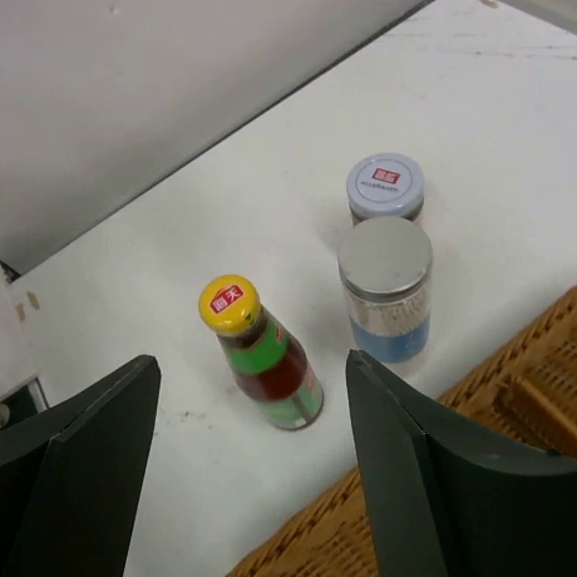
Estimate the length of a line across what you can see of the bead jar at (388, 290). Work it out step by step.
True size ≈ 5.2 cm
Opposite edges: (344, 290), (429, 290)
Size in the image = 429 - 344 = 85 px
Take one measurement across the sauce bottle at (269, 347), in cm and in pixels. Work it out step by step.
True size ≈ 4.3 cm
Opposite edges: (231, 368), (291, 336)
Size in the image = √((291 - 231)² + (368 - 336)²) = 68 px
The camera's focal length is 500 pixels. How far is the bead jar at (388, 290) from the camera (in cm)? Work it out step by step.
Depth = focal length · true size / size in the image = 500 · 5.2 / 85 = 30.6 cm
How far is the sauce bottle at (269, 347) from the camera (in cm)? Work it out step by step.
Depth = focal length · true size / size in the image = 500 · 4.3 / 68 = 31.6 cm
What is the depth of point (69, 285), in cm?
56.0
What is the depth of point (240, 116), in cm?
67.9
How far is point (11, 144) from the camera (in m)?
0.53
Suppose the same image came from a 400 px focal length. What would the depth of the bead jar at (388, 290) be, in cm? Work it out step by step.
Depth = focal length · true size / size in the image = 400 · 5.2 / 85 = 24.5 cm
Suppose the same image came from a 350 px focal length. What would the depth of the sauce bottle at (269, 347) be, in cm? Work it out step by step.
Depth = focal length · true size / size in the image = 350 · 4.3 / 68 = 22.1 cm
